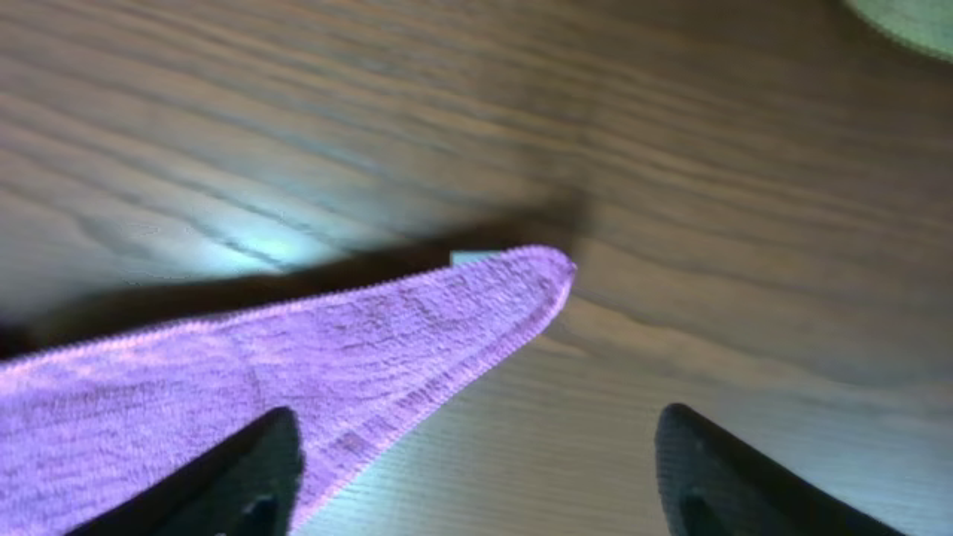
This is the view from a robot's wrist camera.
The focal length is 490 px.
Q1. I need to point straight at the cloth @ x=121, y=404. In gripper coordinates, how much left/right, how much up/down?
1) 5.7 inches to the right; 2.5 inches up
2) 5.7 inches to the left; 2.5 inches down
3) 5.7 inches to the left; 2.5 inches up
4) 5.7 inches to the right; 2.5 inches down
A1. 2)

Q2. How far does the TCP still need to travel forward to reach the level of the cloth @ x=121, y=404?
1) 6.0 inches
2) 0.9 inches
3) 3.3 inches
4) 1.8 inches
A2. 3)

